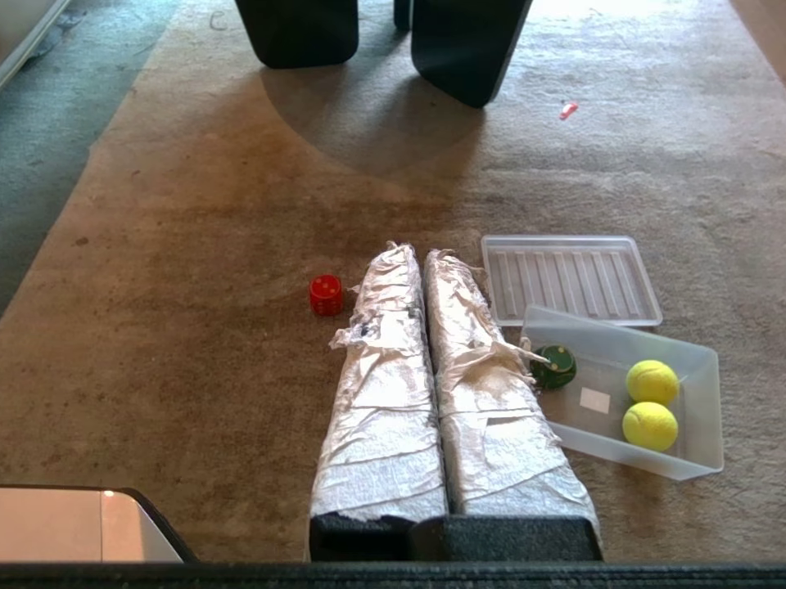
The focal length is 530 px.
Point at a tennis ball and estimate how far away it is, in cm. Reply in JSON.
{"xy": [651, 424], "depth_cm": 68.3}
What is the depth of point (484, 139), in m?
1.095
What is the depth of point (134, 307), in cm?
85.8
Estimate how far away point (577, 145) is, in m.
1.084
